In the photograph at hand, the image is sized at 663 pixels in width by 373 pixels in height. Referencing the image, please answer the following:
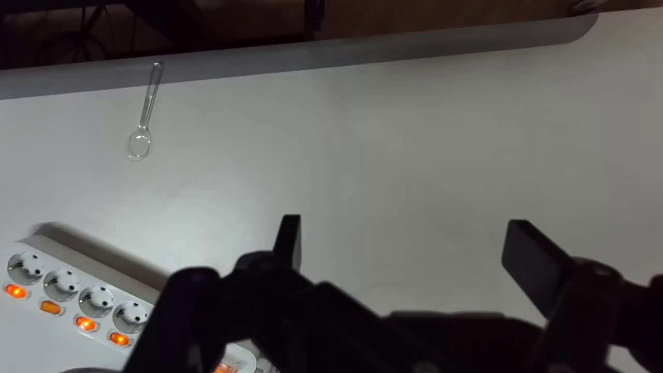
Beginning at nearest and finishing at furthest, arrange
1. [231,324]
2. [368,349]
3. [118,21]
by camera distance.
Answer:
[368,349] → [231,324] → [118,21]

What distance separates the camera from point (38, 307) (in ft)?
1.427

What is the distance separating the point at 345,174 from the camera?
488 mm

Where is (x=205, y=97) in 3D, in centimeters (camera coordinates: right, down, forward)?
(-15.4, -10.9, 45.7)

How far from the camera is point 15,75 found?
434mm

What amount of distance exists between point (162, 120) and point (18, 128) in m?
0.161

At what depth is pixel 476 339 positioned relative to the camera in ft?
0.289

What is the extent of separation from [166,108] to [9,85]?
0.172m

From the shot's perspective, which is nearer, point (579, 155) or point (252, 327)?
point (252, 327)

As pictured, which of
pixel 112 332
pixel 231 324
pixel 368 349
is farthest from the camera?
pixel 112 332

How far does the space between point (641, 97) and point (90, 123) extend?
70.5cm

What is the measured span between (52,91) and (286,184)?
11.35 inches

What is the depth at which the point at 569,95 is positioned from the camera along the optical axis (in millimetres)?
501

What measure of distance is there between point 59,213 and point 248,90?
272 millimetres

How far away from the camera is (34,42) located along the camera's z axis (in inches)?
50.24

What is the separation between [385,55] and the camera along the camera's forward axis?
468 millimetres

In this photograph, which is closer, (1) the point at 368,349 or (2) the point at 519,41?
(1) the point at 368,349

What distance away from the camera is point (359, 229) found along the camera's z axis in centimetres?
50.1

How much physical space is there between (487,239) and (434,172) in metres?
0.122

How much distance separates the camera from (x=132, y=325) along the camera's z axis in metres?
0.457

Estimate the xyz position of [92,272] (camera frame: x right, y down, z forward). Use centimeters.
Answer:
(-27.8, 9.7, 43.8)

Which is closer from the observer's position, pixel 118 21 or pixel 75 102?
pixel 75 102

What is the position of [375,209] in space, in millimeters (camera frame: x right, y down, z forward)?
(55, 27, 499)
